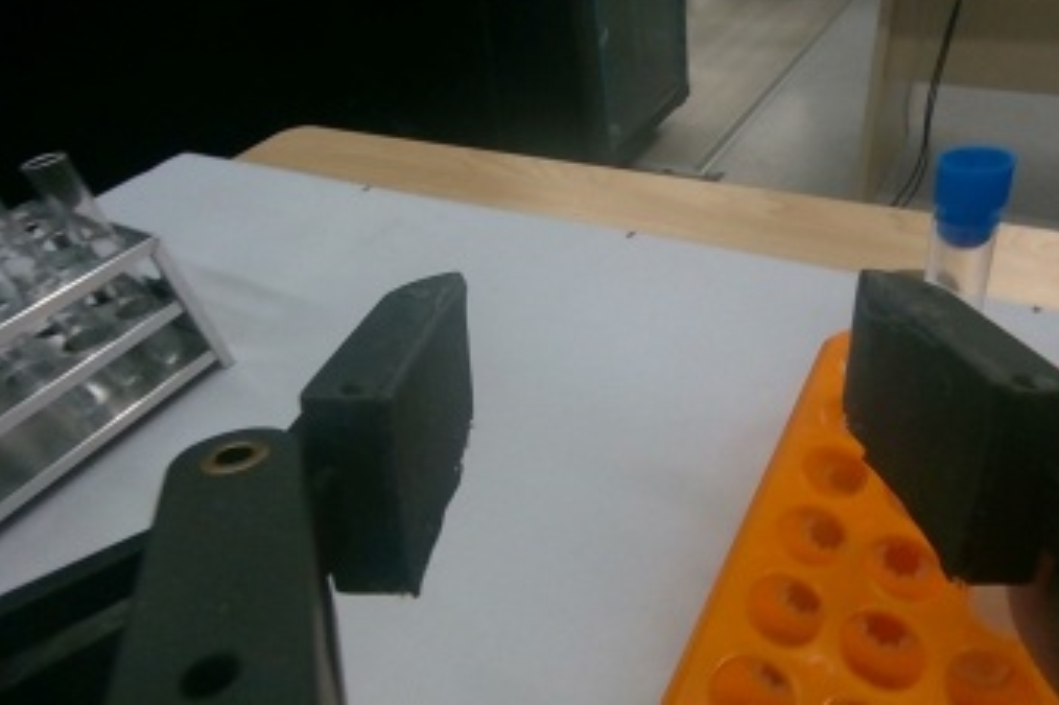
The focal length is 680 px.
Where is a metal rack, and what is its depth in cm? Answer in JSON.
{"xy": [17, 446], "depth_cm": 26.9}
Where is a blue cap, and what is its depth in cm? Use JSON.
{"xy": [972, 183], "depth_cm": 14.9}
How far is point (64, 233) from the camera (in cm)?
29.3
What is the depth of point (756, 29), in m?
2.646
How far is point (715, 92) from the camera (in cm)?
221.9
